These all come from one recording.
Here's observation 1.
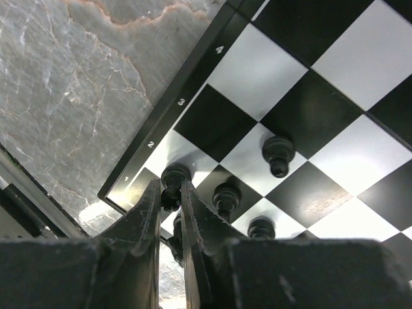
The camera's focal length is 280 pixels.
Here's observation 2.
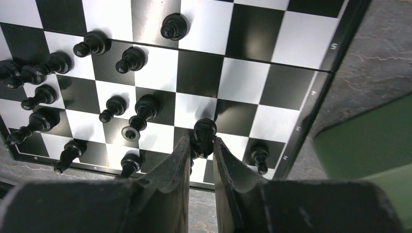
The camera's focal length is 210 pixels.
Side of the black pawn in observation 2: left.
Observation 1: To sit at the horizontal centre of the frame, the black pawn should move left.
